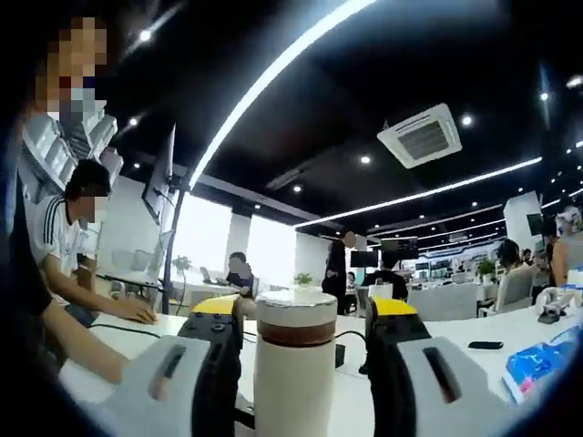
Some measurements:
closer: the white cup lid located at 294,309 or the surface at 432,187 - the white cup lid located at 294,309
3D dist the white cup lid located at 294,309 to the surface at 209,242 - 4.45 metres
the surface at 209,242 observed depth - 3.99 metres
